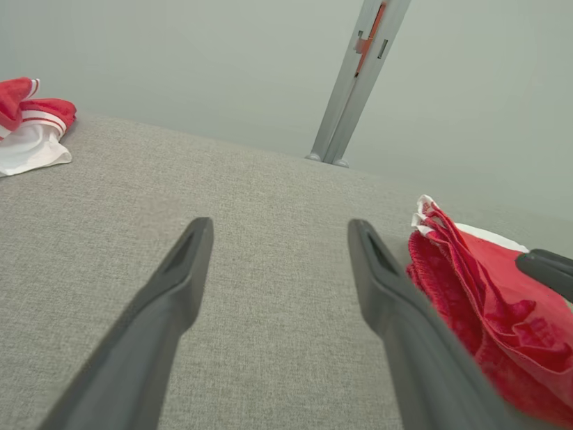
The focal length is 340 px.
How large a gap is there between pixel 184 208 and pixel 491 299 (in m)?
0.24

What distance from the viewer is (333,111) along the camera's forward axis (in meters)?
0.71

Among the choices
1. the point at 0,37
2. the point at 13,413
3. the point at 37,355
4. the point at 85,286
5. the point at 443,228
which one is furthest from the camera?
the point at 0,37

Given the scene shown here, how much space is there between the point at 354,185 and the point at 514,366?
0.26 metres

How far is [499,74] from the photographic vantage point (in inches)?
26.91

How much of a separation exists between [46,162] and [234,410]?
263mm

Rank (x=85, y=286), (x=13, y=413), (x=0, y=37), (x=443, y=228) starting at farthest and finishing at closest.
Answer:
1. (x=0, y=37)
2. (x=443, y=228)
3. (x=85, y=286)
4. (x=13, y=413)

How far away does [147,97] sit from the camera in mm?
670

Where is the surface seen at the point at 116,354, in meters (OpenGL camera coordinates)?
(-0.032, -0.026, -0.062)

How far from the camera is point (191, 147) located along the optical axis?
39.4 centimetres

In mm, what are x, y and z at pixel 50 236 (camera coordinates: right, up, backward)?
(-169, -15, -234)

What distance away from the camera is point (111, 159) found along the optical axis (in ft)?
1.07

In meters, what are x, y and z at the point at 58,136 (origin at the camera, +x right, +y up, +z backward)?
(-0.226, 0.077, -0.322)

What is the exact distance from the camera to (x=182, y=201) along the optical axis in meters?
0.30

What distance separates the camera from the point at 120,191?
0.29 meters

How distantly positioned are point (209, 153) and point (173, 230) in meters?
0.15

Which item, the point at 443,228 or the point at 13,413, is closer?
the point at 13,413

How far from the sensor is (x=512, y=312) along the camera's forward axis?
0.20 metres

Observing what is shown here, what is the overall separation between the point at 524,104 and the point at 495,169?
155 mm

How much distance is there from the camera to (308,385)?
0.674 feet

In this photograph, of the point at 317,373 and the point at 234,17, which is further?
the point at 234,17

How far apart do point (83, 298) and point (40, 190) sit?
12.0cm
